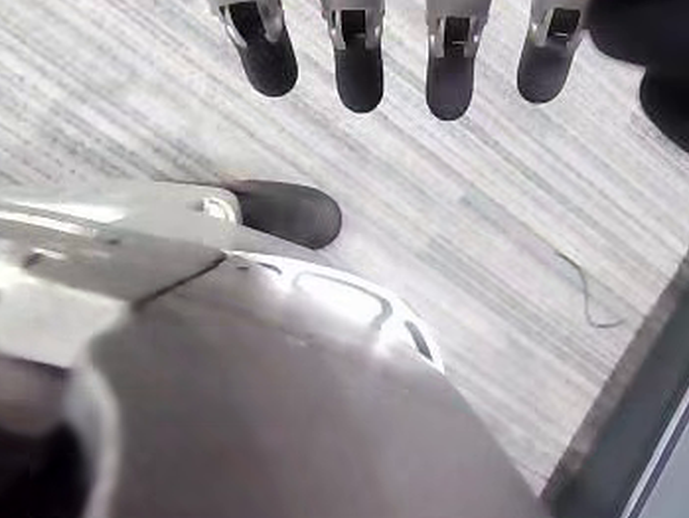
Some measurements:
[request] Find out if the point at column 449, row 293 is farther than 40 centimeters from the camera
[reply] Yes.
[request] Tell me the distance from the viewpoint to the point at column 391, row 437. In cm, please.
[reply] 11.5 centimeters.
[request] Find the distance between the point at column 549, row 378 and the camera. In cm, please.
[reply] 59.2 centimeters.
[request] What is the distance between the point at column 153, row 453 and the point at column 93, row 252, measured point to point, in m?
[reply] 0.102 meters.
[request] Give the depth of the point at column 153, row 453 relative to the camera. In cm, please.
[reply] 9.2 centimeters.
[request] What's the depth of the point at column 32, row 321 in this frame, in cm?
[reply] 12.3 centimeters.
